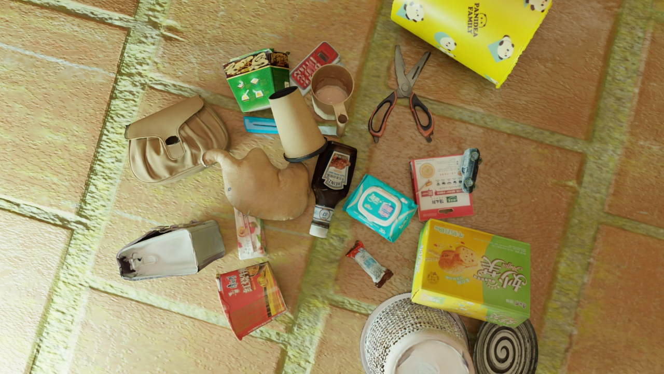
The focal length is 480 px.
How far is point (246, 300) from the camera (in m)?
0.883
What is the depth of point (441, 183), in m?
0.954
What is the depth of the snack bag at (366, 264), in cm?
98.0
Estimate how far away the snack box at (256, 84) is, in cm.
96.2
